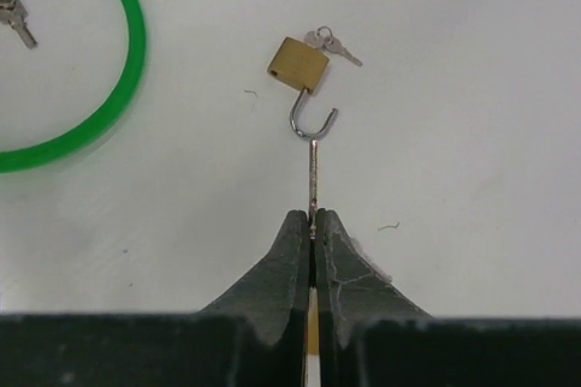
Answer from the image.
A grasp on the brass padlock requires a jaw opening of about 4 centimetres.
